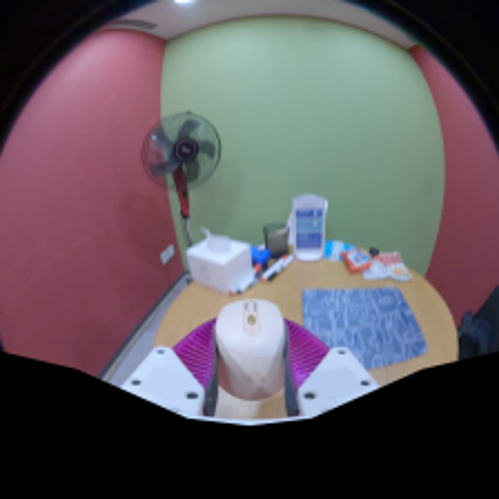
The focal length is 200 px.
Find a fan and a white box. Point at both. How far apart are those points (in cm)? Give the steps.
Fan: at (183, 145), depth ≈ 82.0 cm
White box: at (228, 270), depth ≈ 47.8 cm
Difference across the image ≈ 61.9 cm
Depth difference = 82.0 − 47.8 = 34.2 cm
Straight-line distance = √(difference across the image² + depth difference²) = √(61.9² + 34.2²) = 70.7 cm
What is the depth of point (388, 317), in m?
0.352
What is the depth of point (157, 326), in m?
1.292
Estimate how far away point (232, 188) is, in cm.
138.6
